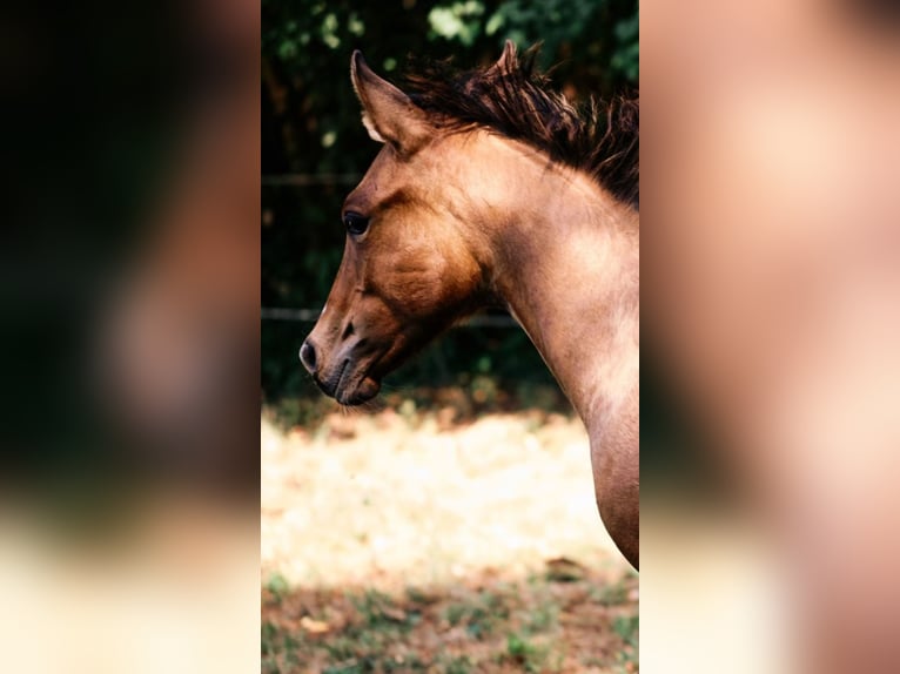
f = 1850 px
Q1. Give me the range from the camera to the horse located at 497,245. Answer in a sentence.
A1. It's 278 centimetres away.

